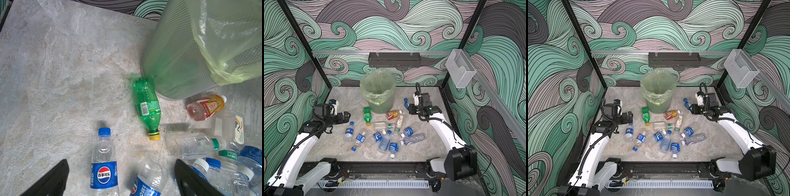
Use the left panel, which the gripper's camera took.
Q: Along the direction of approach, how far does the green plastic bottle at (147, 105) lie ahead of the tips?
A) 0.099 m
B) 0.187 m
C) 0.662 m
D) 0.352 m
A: B)
